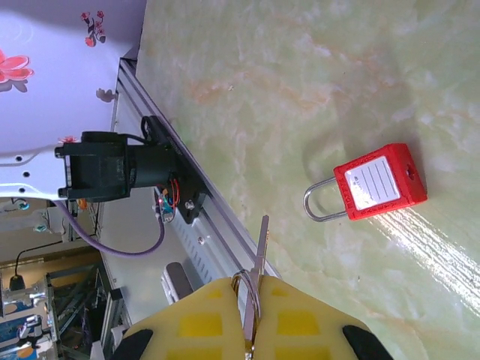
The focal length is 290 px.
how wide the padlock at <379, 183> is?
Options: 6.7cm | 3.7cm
3.7cm
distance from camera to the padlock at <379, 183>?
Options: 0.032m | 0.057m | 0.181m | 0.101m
0.181m
